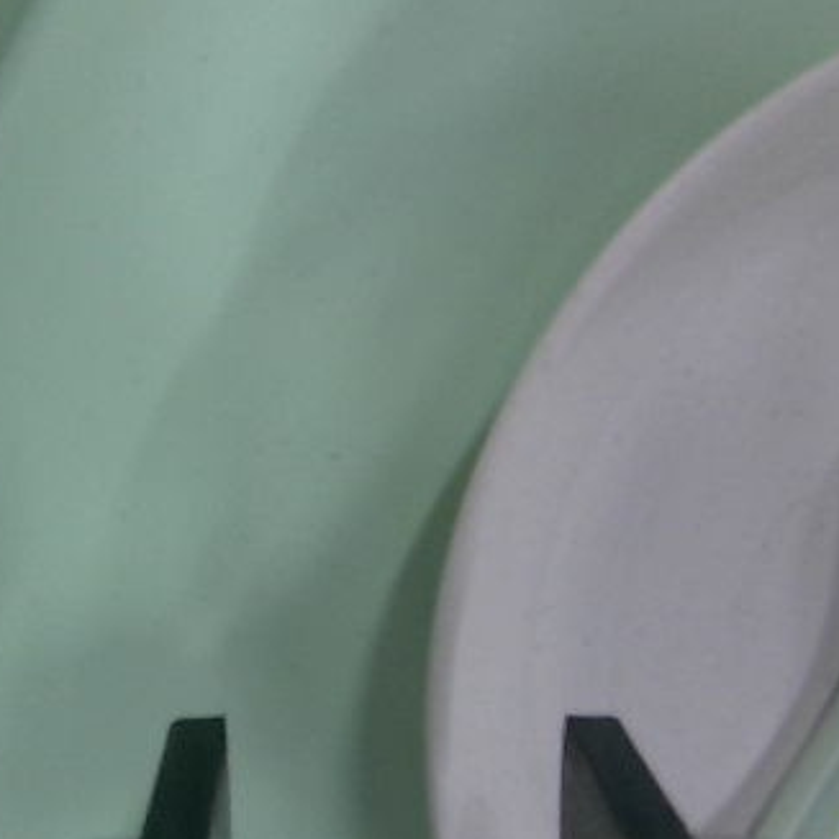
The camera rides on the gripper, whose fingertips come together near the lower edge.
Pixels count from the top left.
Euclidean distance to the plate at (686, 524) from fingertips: 7 centimeters
